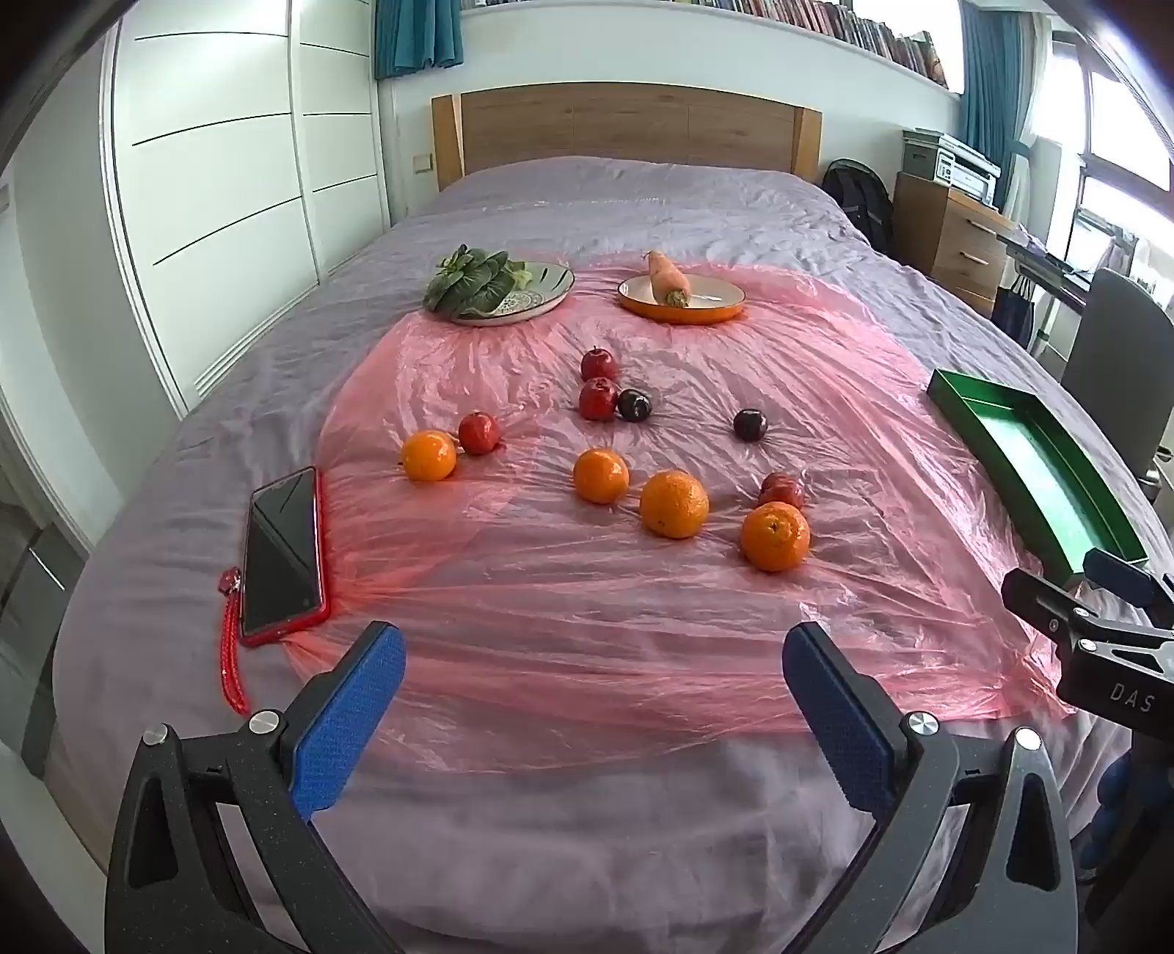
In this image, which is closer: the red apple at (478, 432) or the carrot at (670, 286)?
The red apple.
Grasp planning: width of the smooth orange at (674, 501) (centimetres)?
4.3 cm.
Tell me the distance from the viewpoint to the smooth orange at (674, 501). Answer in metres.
0.274 m.
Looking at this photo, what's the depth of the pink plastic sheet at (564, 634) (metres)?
0.229 m.
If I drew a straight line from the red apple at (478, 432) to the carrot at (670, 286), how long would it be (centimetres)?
32.9 cm.
